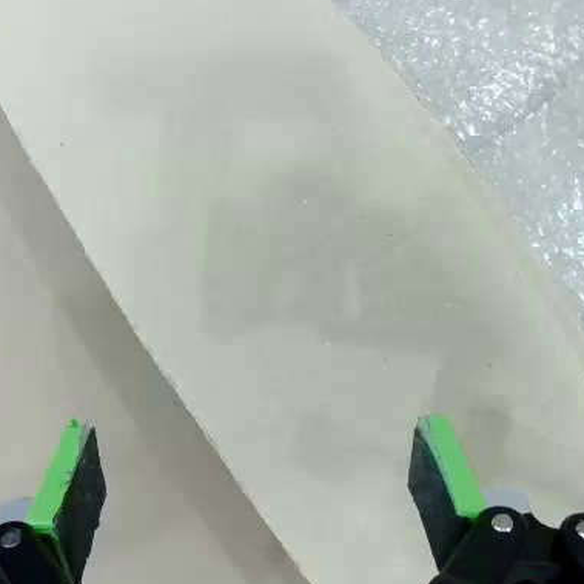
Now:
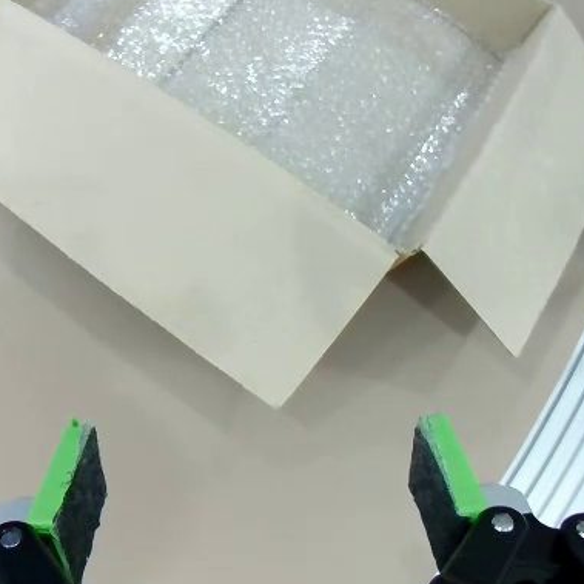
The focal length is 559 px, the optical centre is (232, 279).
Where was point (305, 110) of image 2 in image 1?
[555, 122]
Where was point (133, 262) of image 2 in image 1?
[180, 308]
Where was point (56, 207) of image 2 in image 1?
[82, 160]
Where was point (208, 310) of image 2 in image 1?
[285, 445]
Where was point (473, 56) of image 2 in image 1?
out of view
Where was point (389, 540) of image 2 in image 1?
out of view
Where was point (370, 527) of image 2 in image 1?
out of view
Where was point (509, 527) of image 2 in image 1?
on the gripper
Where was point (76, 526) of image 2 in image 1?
on the gripper
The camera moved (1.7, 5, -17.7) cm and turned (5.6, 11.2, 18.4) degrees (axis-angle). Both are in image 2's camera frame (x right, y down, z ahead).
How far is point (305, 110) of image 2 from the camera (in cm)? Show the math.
In image 1: (555, 122)
Lens distortion: too large to triangulate
Depth by eye ≈ 42.5 cm
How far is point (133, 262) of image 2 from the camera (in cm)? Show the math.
In image 1: (180, 308)
Lens distortion: small
With the camera's turn undone = (180, 308) rotated by (-5.6, -11.2, -18.4) degrees = (88, 398)
Parallax in y = 398 - 262 = 136 px
Pixels from centre = 398 - 279 = 119 px
Depth = (focal length * move down - pixels from centre * move ahead) / parallax = (559 * 5 - 119 * (-17.7)) / 136 = (2795 - (-2106.3)) / 136 = 4901.3 / 136 = 36.0 cm
